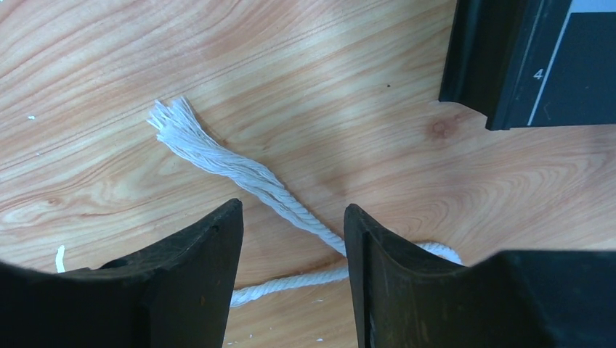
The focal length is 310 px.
The camera sees point (213,64) at a depth of 12.4 centimeters.
The camera sees point (327,304) at a depth of 19.7 centimeters.
The camera sees point (461,221) at a depth of 17.5 centimeters.
The camera sees point (526,32) at a depth of 9.4 centimeters.
